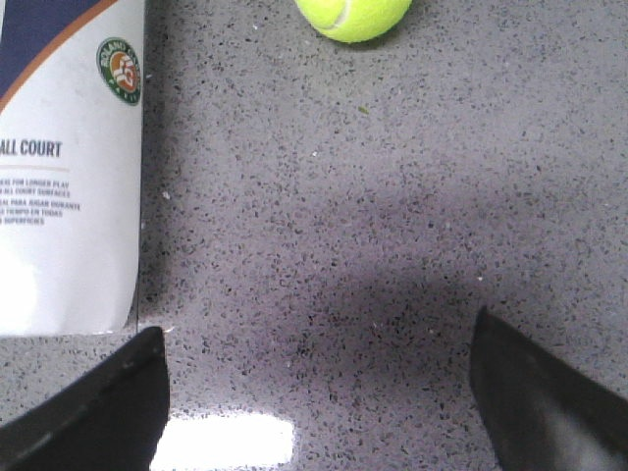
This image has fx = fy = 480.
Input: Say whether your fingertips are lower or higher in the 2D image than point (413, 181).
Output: lower
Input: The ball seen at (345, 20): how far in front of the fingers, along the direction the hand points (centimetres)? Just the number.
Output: 16.7
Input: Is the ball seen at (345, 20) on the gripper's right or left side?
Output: right
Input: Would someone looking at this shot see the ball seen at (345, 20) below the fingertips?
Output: no
